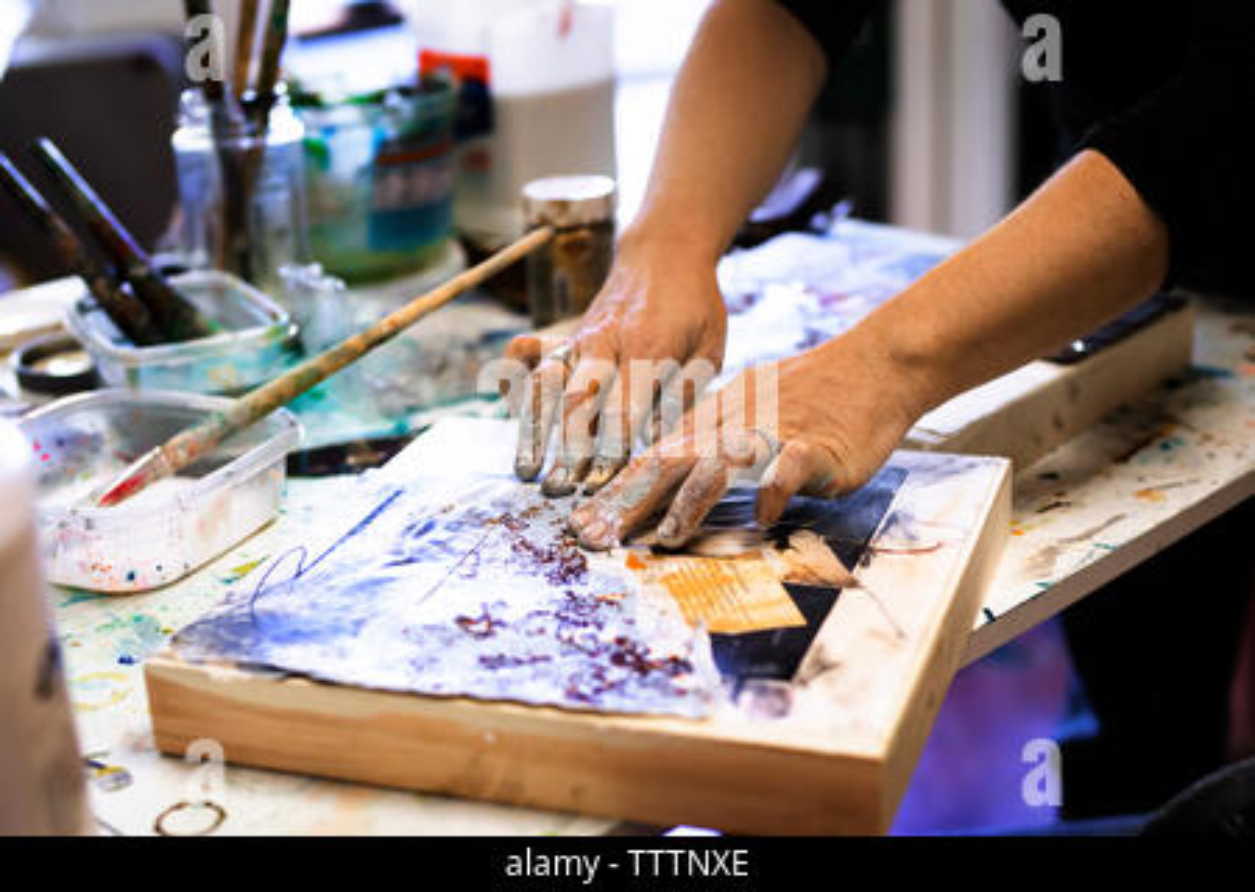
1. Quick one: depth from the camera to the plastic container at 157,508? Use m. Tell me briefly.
That's 0.97 meters.
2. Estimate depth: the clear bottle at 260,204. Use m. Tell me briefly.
Its depth is about 1.23 meters.
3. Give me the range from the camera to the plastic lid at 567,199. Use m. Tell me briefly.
Roughly 1.21 meters.
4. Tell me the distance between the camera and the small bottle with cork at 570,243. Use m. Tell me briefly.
Roughly 1.22 meters from the viewpoint.
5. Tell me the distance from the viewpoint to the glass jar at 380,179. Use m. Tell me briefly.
Roughly 1.30 meters from the viewpoint.
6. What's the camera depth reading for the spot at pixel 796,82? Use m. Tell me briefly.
Depth: 1.20 meters.
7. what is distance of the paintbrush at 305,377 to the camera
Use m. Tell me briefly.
Somewhere near 1.03 meters.
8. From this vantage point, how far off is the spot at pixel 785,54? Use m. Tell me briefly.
I'd say 1.20 meters.
